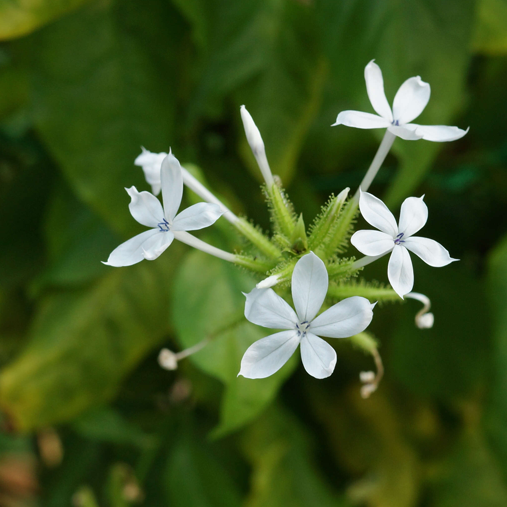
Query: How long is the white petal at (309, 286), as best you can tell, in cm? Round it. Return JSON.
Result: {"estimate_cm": 1}
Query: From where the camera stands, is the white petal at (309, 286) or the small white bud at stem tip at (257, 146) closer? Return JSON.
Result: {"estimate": "white petal"}
